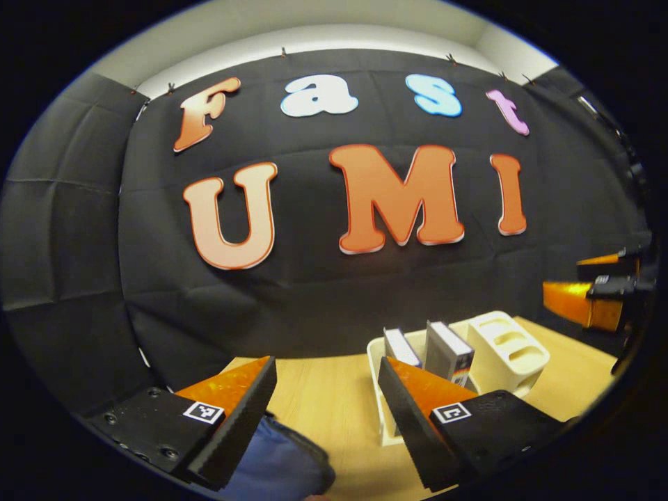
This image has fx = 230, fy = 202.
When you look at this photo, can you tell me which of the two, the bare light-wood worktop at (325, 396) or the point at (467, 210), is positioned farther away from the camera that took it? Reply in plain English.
Of the bare light-wood worktop at (325, 396) and the point at (467, 210), the more remote from the camera is the point at (467, 210).
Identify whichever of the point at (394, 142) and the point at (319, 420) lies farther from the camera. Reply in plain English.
Between the point at (319, 420) and the point at (394, 142), the one that lies farther from the camera is the point at (394, 142).
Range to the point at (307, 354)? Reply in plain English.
Measured from the camera, the point at (307, 354) is 687mm away.
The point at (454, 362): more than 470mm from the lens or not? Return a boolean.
False
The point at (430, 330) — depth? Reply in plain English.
In camera coordinates, the point at (430, 330) has a depth of 400mm.
